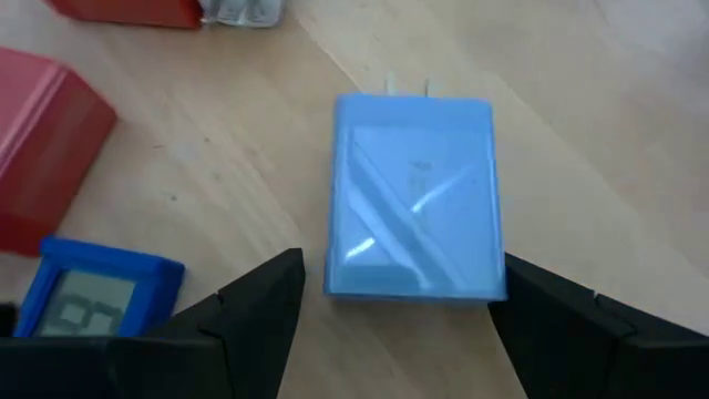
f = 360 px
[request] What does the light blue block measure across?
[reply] It's about 4.1 cm across.
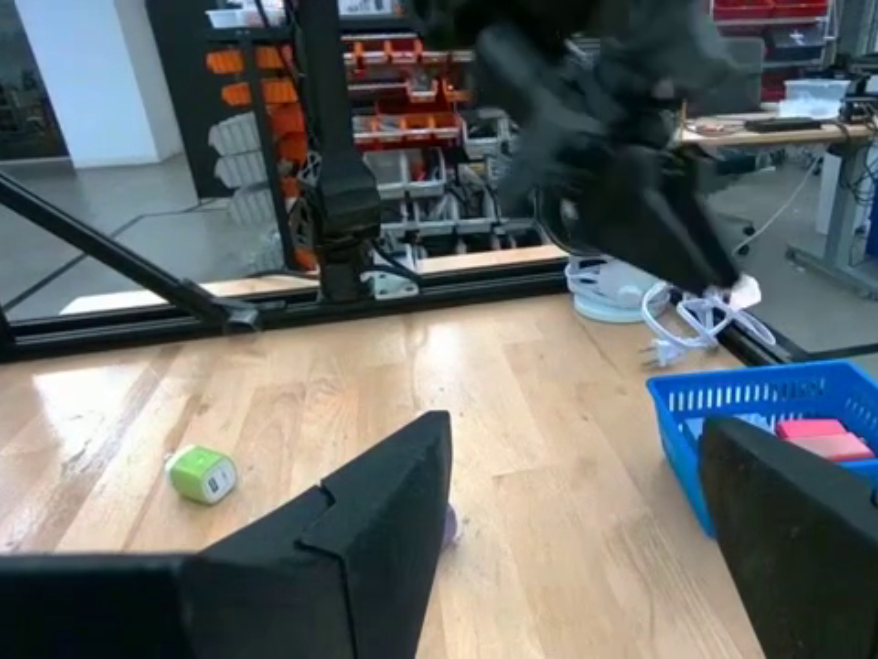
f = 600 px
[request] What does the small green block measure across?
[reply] It's about 4.6 cm across.
